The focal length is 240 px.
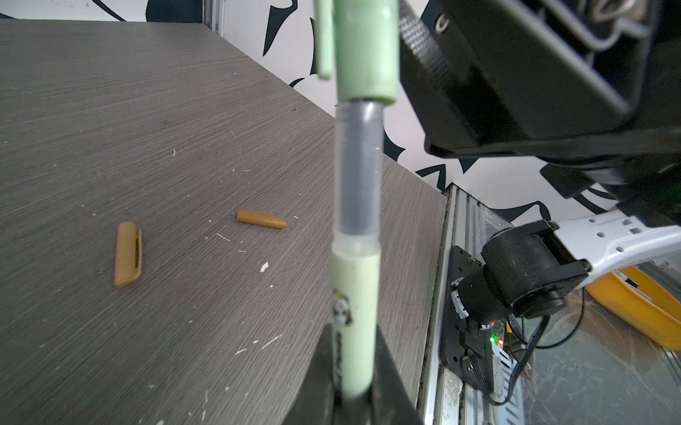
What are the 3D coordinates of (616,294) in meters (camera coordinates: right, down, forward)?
(0.548, 0.177, 0.487)

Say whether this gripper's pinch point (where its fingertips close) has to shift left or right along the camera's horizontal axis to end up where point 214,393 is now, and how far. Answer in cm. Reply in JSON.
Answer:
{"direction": "left", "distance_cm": 10.6}

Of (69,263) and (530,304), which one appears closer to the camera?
(69,263)

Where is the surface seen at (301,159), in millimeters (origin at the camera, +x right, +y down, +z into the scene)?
(-82, -71, 414)

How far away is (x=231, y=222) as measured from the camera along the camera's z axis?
284 mm

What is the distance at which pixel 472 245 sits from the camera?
0.462m

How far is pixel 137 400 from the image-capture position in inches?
6.67

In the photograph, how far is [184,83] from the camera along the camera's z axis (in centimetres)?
40.8

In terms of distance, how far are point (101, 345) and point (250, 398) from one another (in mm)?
117

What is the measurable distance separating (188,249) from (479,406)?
358mm

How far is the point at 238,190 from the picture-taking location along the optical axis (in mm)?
318

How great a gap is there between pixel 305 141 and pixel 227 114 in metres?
0.137

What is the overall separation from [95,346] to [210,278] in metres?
0.084

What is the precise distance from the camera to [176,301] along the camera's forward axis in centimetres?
21.4

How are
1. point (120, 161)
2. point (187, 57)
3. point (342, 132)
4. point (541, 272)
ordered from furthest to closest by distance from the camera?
point (187, 57) → point (120, 161) → point (541, 272) → point (342, 132)

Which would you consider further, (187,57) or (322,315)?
(187,57)

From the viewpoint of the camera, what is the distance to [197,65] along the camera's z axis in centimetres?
45.9

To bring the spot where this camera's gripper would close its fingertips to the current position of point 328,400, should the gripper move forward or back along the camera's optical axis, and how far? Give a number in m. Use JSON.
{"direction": "back", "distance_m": 0.038}

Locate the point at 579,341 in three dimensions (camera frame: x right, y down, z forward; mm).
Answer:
(400, 226, 413)

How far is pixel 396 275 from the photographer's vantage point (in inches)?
13.45

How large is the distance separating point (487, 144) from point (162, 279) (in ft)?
0.898

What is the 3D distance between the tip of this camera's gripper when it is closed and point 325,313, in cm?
18.3

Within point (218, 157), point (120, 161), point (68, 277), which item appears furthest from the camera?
point (218, 157)

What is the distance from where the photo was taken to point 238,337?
0.711 ft

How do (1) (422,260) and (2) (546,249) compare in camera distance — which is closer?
(2) (546,249)

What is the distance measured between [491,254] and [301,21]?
592 millimetres

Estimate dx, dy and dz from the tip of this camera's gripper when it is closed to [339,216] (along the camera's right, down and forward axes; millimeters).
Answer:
(-1, -48, -43)
